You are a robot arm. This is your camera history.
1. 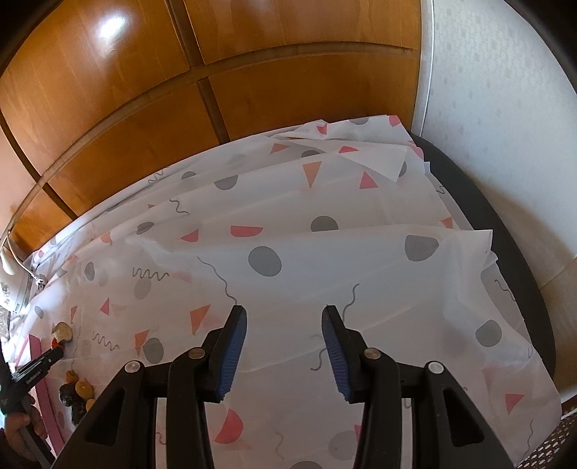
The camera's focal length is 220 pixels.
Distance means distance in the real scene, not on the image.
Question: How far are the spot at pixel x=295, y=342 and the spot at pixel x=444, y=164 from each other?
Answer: 36.1 cm

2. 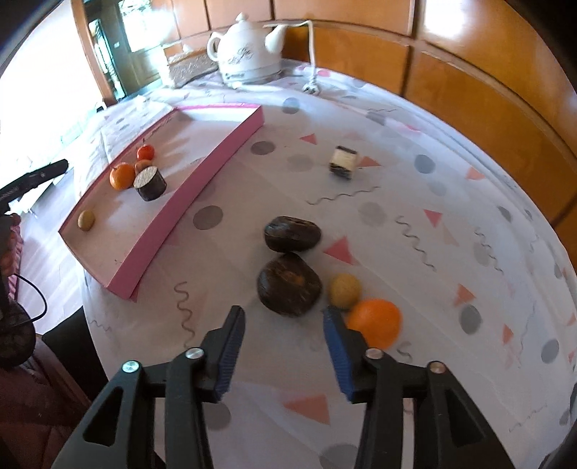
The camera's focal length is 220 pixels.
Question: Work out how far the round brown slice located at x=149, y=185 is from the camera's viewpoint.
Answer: 21.2 cm

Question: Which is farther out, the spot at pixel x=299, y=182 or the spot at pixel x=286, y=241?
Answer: the spot at pixel x=299, y=182

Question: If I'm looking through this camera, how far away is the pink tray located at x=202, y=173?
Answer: 21.5 cm

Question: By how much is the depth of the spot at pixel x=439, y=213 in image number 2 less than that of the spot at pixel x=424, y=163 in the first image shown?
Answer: 5.0 cm

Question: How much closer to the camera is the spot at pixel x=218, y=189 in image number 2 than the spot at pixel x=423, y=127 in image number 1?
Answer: 11.6 cm

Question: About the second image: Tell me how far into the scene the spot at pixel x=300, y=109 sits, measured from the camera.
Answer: 30.0 cm

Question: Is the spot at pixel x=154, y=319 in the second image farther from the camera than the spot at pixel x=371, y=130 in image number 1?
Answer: no

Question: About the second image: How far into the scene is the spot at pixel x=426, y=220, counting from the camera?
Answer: 20.6 cm

